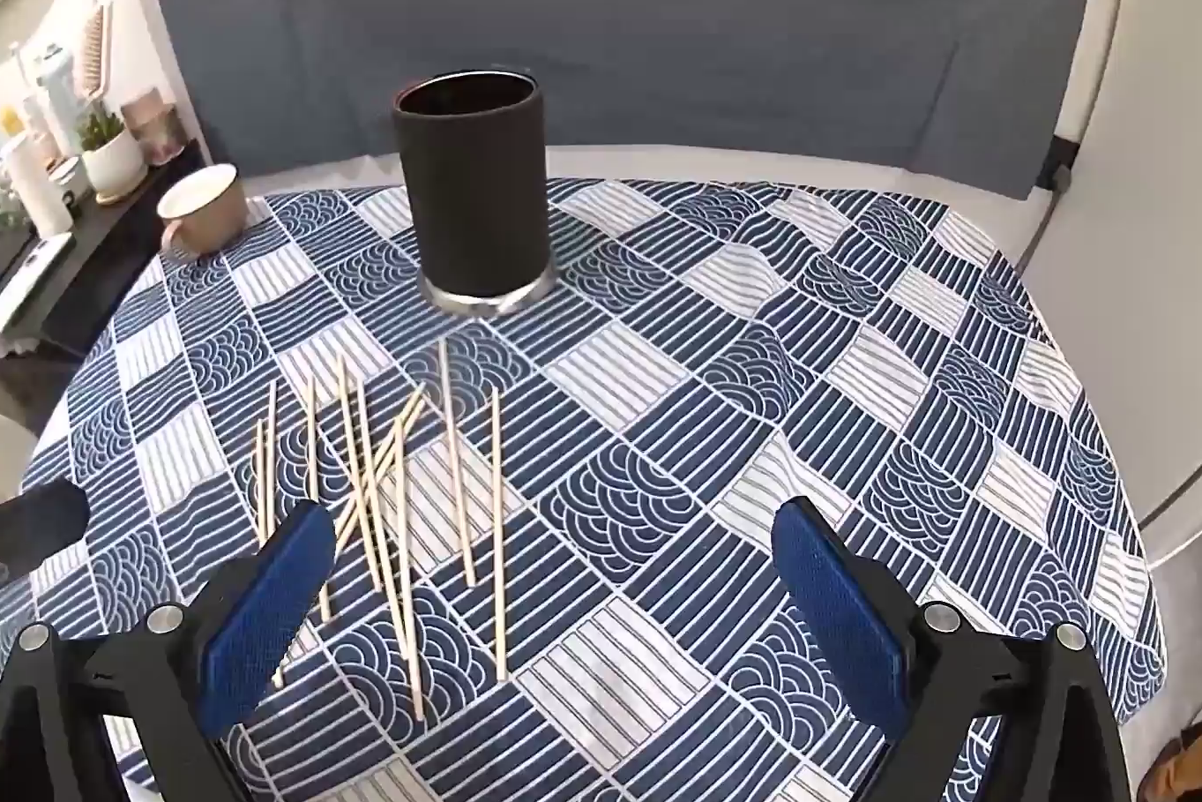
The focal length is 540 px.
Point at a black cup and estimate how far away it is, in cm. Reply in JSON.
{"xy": [466, 130], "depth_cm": 31.5}
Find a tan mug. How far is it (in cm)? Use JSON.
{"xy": [202, 209], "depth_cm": 45.8}
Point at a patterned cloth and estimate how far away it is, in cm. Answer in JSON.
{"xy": [735, 348], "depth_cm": 39.1}
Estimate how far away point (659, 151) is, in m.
0.596
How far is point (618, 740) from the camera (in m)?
0.219
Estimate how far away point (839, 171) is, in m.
0.583
